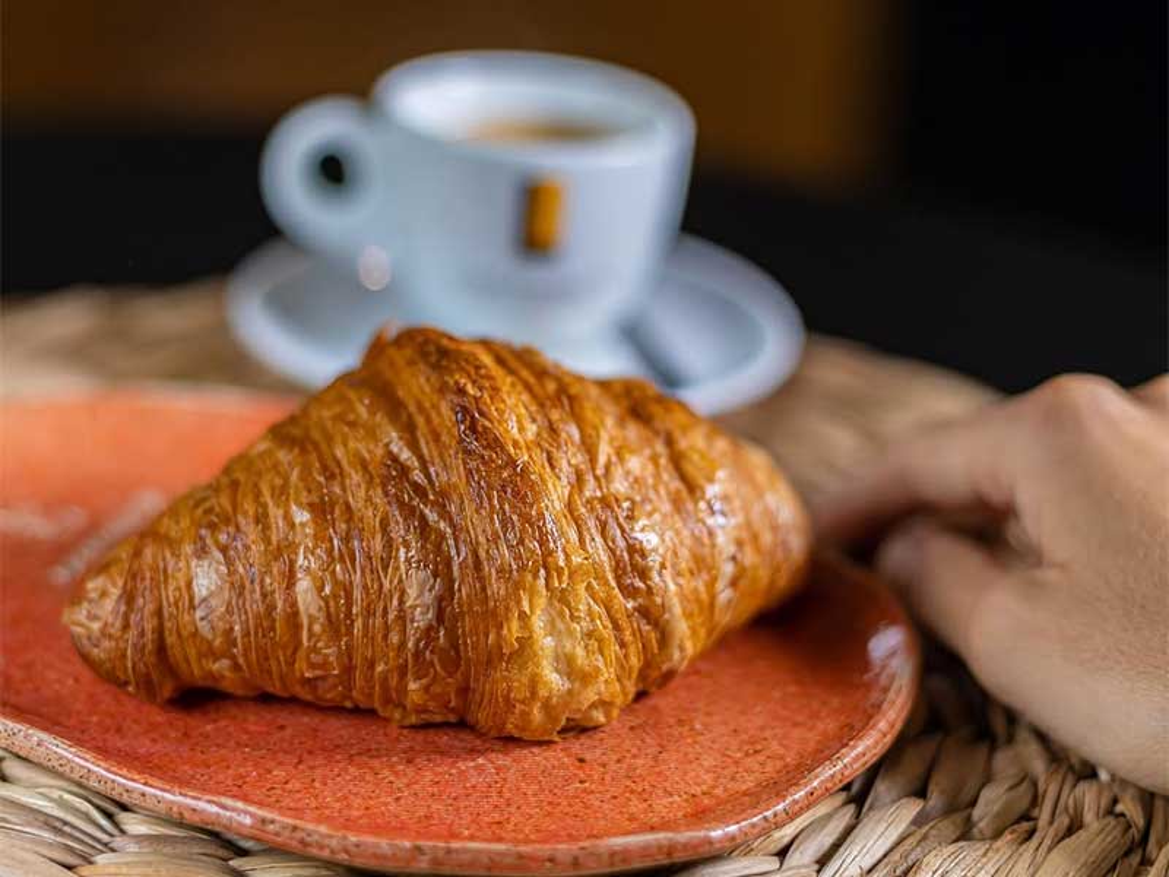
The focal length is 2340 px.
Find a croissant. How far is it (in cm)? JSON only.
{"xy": [450, 551], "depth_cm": 37.7}
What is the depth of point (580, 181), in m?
0.526
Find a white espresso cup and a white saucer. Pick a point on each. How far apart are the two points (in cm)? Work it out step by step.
White espresso cup: pixel (491, 189), depth ~ 52.2 cm
White saucer: pixel (667, 345), depth ~ 54.5 cm
Gap across the image ~ 5.2 cm
Depth gap = 54.5 - 52.2 = 2.3 cm
Total distance = sqrt(gap across the image**2 + depth gap**2) = sqrt(5.2**2 + 2.3**2) = 5.7 cm
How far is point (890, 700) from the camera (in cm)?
39.0
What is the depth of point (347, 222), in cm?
54.9
